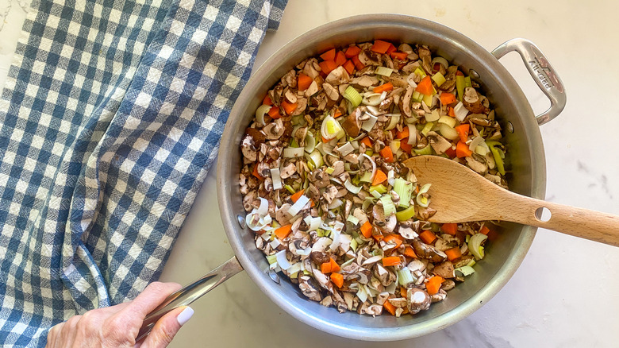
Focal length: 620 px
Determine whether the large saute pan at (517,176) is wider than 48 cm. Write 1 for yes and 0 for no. 0
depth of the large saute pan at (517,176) The depth is 24.6 in.
